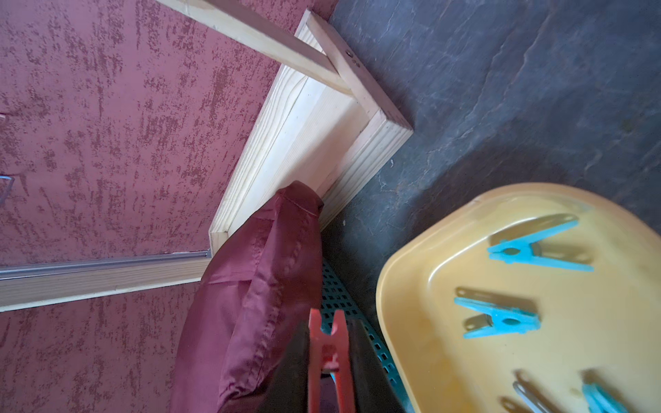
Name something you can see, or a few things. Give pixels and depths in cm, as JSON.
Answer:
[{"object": "red clothespin", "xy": [327, 357], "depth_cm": 7.4}]

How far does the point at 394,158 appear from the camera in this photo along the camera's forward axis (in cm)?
27.2

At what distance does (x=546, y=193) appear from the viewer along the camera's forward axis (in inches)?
4.88

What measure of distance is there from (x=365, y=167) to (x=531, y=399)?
0.22 meters

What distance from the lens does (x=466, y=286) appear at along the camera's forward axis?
205mm

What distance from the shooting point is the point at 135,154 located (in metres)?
0.46

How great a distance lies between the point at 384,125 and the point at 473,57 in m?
0.10

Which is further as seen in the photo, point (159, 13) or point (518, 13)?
point (159, 13)

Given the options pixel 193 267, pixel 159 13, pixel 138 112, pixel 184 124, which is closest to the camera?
pixel 159 13

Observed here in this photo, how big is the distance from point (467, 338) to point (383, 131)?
191mm

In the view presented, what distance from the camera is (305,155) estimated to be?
1.316 feet

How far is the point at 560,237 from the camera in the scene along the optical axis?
0.16m

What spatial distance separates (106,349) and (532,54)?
3.339 ft

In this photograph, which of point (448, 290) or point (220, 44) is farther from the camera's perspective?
point (220, 44)

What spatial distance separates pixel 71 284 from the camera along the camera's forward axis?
0.42 meters

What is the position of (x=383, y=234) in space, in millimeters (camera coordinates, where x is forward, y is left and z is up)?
(279, -68, -37)

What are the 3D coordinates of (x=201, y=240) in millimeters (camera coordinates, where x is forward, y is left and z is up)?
(827, 447, -128)

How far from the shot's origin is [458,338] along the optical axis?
0.21m
